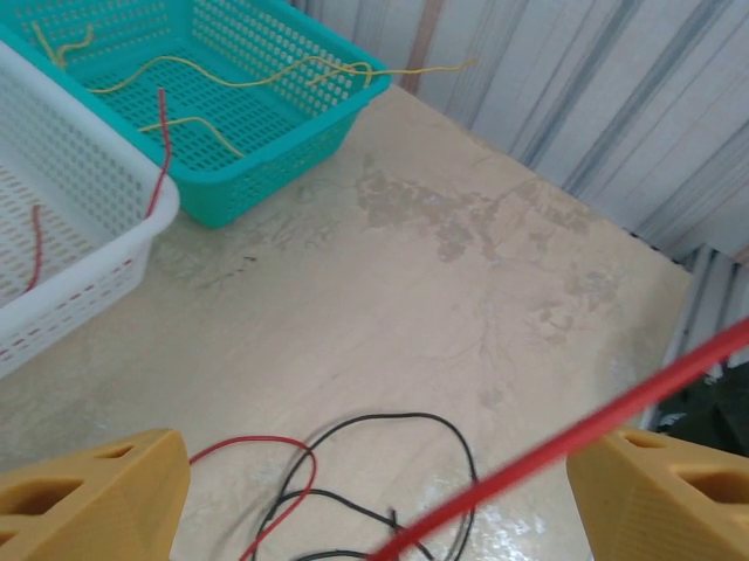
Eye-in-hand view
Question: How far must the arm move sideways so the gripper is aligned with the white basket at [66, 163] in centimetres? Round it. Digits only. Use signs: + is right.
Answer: -26

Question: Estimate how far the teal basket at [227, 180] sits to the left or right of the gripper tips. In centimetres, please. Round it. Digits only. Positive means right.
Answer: -11

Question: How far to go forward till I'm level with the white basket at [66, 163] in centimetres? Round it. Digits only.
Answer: 32

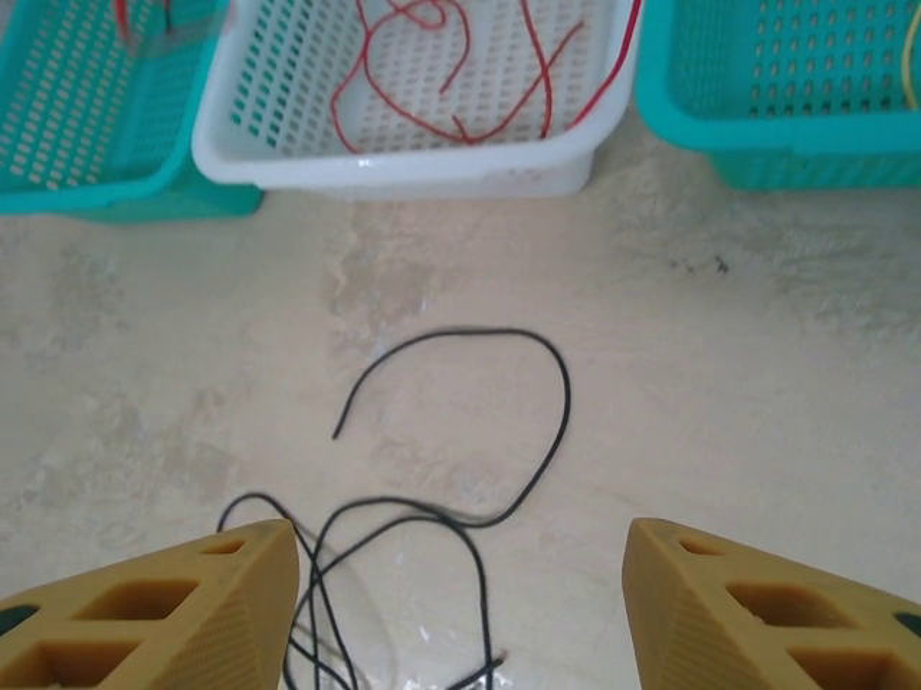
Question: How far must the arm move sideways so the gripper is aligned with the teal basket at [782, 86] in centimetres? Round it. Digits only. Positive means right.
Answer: 18

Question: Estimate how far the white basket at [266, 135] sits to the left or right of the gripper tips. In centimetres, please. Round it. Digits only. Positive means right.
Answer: -13

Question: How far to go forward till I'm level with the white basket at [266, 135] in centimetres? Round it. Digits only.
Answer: 34

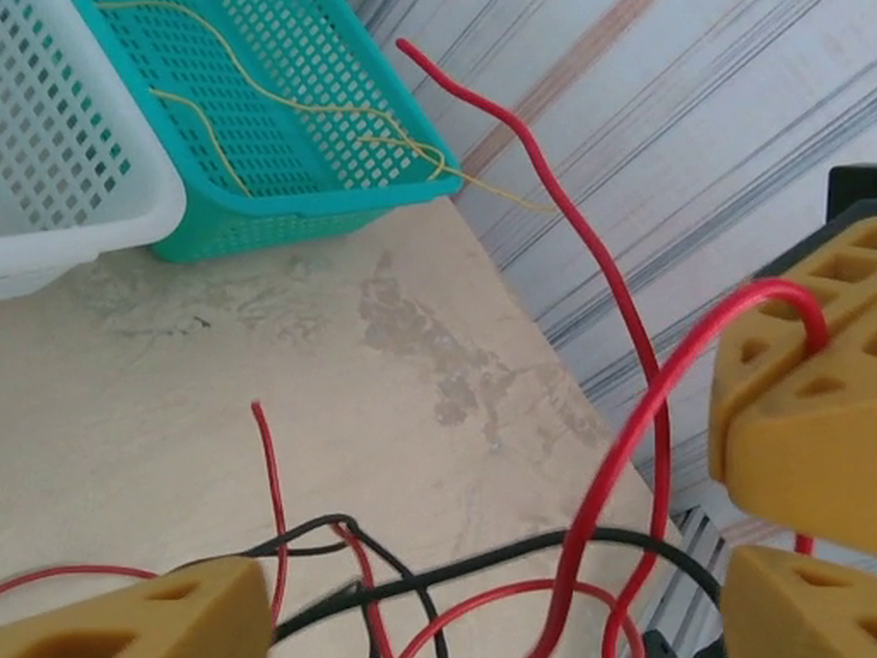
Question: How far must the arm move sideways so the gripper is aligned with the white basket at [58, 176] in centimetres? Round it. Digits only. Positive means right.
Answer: -23

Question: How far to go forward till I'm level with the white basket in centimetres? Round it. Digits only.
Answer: 29

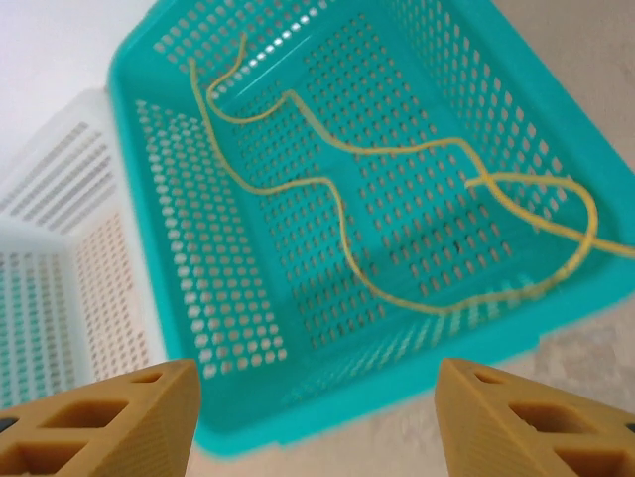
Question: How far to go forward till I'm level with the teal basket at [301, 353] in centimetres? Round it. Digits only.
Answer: 17

